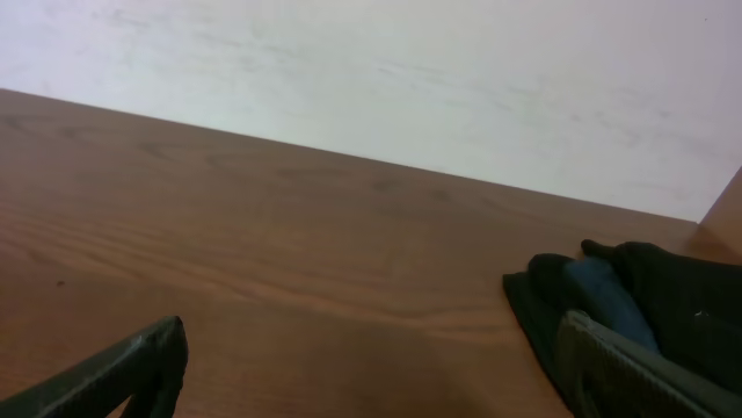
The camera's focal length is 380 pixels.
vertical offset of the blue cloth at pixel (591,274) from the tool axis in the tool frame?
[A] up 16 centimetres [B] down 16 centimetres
[B]
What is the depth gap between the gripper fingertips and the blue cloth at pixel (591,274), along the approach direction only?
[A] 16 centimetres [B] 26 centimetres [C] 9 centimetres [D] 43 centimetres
[B]
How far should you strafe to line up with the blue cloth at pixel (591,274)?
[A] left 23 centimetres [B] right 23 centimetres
[B]
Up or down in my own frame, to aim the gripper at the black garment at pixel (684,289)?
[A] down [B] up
[A]
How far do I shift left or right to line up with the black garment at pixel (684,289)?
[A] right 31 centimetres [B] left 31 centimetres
[A]
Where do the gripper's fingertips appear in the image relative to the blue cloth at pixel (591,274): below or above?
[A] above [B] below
[B]
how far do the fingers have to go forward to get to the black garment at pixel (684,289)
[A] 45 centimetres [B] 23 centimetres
[B]
